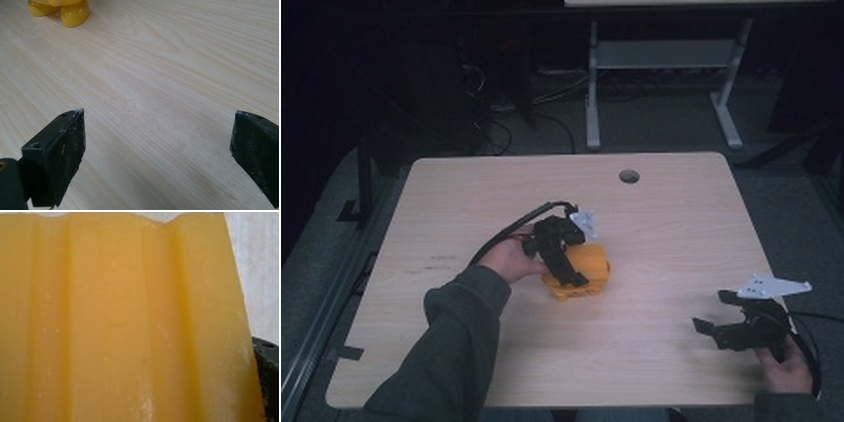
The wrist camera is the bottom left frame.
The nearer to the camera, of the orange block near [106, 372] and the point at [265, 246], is the orange block near [106, 372].
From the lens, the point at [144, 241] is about 9 centimetres away.
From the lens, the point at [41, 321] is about 8 centimetres away.
